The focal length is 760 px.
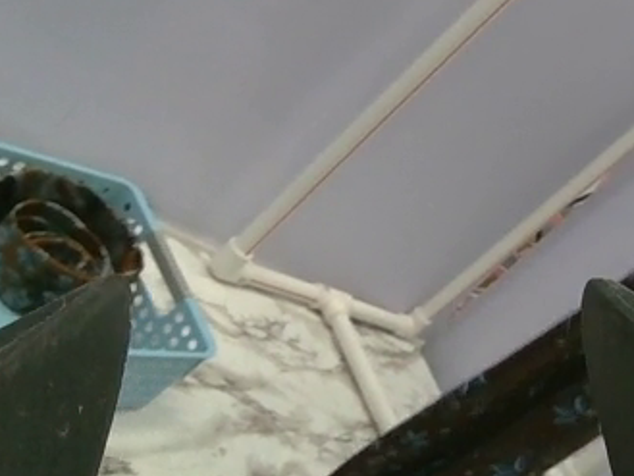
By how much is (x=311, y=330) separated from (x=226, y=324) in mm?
160

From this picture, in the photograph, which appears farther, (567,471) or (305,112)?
(305,112)

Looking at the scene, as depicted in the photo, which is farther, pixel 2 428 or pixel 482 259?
pixel 482 259

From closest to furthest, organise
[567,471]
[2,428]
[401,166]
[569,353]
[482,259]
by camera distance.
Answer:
[2,428]
[569,353]
[567,471]
[401,166]
[482,259]

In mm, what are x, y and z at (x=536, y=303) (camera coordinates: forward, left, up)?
(1103, -326, -97)

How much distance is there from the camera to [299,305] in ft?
3.260

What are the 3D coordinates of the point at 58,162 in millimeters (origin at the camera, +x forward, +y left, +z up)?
(677, 223, 66)

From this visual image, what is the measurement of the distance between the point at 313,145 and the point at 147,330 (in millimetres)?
320

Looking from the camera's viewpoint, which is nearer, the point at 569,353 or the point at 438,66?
the point at 569,353

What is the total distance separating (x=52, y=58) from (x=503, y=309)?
0.728 meters

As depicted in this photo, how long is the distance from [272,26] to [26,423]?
71.1 centimetres

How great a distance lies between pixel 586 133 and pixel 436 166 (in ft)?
0.726

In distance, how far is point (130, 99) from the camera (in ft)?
2.614

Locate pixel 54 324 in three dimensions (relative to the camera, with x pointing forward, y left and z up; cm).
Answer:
(12.2, 4.0, -1.3)

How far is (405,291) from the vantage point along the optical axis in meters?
1.125

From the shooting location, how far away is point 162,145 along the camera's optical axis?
0.847 m

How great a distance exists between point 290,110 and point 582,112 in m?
0.398

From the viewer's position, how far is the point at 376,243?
103.5 centimetres

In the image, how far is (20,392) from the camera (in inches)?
4.32

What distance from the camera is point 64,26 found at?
0.726m

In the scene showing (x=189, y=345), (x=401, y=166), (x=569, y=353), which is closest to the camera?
(x=569, y=353)

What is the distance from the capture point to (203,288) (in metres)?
0.867

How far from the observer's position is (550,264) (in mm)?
1111
